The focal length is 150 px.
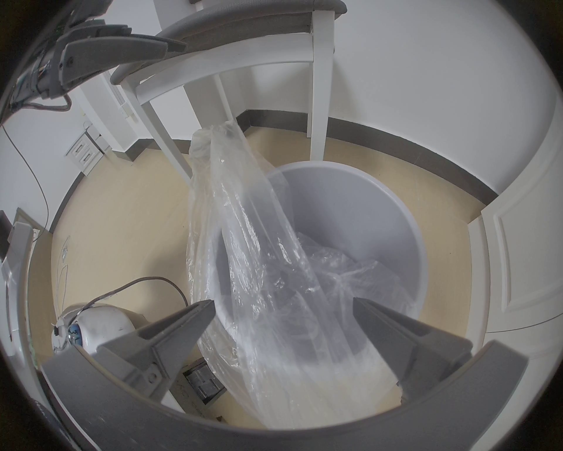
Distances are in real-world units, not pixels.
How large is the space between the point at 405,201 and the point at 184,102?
0.83 m

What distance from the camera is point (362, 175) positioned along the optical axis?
17.1 centimetres

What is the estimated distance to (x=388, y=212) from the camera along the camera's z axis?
0.538 feet

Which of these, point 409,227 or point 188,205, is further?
point 188,205

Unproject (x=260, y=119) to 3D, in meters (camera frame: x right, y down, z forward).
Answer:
(-0.101, -0.518, 0.640)

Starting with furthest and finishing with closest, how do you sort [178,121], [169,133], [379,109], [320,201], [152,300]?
1. [169,133]
2. [178,121]
3. [379,109]
4. [152,300]
5. [320,201]

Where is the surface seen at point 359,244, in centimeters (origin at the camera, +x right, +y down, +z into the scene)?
(13.2, 3.1, 23.8)

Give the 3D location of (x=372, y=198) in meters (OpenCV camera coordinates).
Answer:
(0.118, -0.036, 0.177)

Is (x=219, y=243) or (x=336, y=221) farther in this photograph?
(x=336, y=221)

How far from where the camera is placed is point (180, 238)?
0.43 m

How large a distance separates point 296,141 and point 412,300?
65.3 cm

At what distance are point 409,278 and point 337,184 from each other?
145 mm

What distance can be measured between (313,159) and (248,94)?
22.73 inches

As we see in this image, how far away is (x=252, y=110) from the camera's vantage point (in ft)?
2.02

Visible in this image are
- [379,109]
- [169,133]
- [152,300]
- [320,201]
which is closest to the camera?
[320,201]

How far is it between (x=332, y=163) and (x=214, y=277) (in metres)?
0.19

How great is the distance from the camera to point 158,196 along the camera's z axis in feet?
1.77

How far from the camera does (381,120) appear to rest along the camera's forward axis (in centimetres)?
43.0

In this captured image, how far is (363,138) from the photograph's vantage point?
0.52 meters

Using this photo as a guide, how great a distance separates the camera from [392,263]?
160mm

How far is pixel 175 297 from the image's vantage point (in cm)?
34.6

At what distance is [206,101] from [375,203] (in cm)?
63.1
